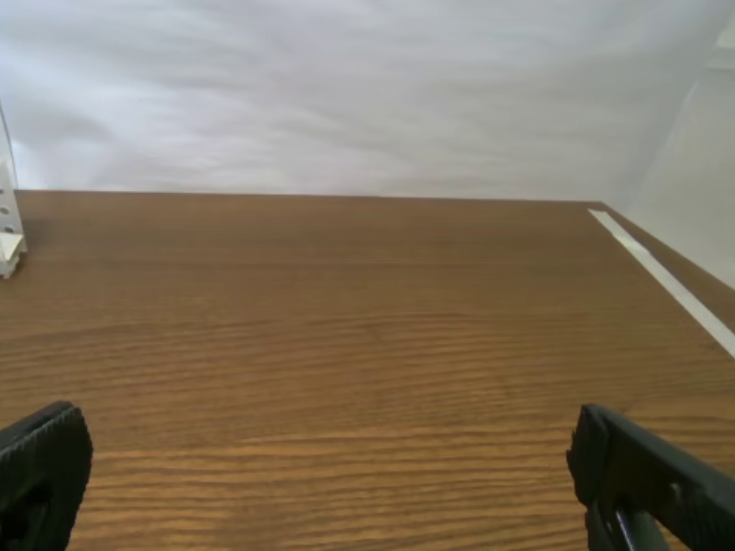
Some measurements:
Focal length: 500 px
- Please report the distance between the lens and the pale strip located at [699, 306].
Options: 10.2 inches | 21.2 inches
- 21.2 inches
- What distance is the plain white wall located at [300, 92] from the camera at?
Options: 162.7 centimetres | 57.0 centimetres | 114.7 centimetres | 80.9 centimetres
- 57.0 centimetres
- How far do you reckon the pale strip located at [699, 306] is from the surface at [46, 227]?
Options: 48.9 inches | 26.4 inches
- 26.4 inches
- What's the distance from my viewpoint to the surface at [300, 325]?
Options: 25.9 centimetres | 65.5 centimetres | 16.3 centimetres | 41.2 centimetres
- 41.2 centimetres
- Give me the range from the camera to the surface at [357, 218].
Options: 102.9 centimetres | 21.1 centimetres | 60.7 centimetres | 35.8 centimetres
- 60.7 centimetres
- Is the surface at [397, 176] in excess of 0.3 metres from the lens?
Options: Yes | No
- Yes
